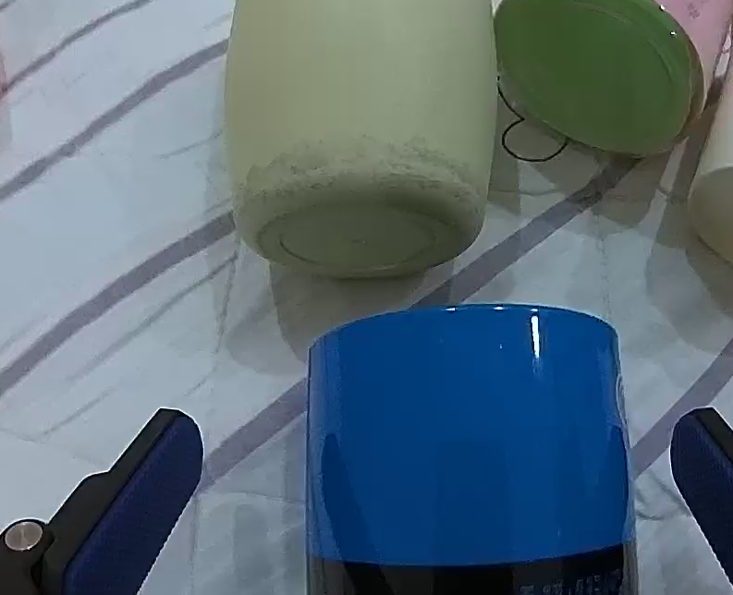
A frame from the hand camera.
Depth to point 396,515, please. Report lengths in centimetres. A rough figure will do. 8 centimetres.
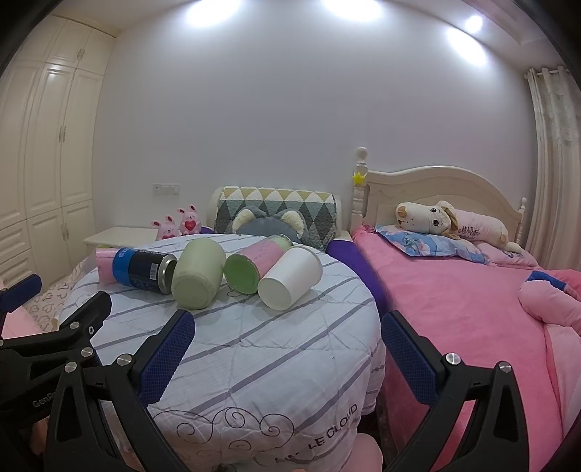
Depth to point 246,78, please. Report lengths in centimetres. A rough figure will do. 109 centimetres.
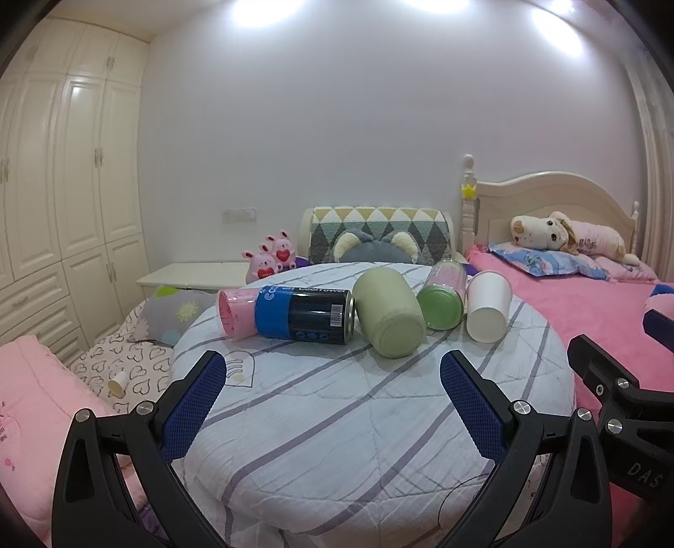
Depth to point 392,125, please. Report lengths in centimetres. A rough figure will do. 113 centimetres.
